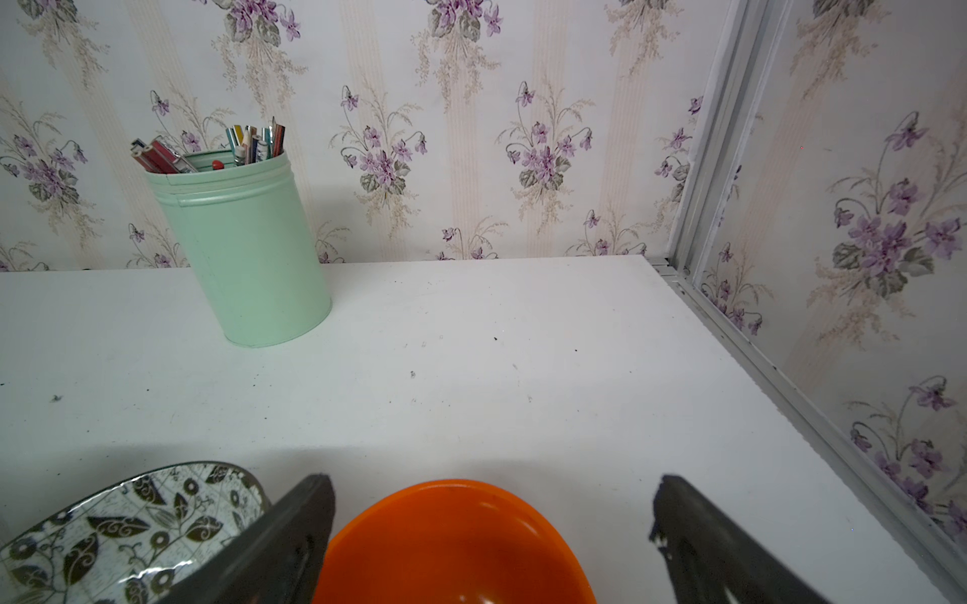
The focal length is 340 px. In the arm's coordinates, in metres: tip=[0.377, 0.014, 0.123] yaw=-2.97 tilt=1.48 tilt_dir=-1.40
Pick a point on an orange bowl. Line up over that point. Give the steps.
Orange bowl: at (456, 549)
Going straight down, the gripper lands: below the picture
Gap right in the picture ~ -0.015 m
Gap up in the picture ~ 0.023 m
Picture right, in the arm's axes = (cos(yaw), sin(yaw)) = (cos(-2.97), sin(-2.97)) = (-0.985, -0.171)
Picture up, in the arm's axes = (-sin(yaw), cos(yaw)) = (0.171, -0.985)
Move = gap right * picture right + gap up * picture up = -0.015 * (-0.985, -0.171) + 0.023 * (0.171, -0.985) = (0.019, -0.020) m
Target = tip + move = (0.377, 0.014) + (0.019, -0.020) = (0.396, -0.006) m
Length of the move = sqrt(0.019**2 + (-0.020)**2) = 0.028 m
Lined up before the move (within 0.02 m)? 0.028 >= 0.02, so no
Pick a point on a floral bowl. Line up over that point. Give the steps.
Floral bowl: at (126, 523)
Going straight down, the gripper lands: below the picture
Gap right in the picture ~ -0.168 m
Gap up in the picture ~ 0.026 m
Picture right, in the arm's axes = (cos(yaw), sin(yaw)) = (cos(-2.97), sin(-2.97)) = (-0.985, -0.171)
Picture up, in the arm's axes = (-sin(yaw), cos(yaw)) = (0.171, -0.985)
Move = gap right * picture right + gap up * picture up = -0.168 * (-0.985, -0.171) + 0.026 * (0.171, -0.985) = (0.170, 0.003) m
Target = tip + move = (0.377, 0.014) + (0.170, 0.003) = (0.547, 0.017) m
Length of the move = sqrt(0.170**2 + 0.003**2) = 0.170 m
Lined up before the move (within 0.02 m)? 0.170 >= 0.02, so no
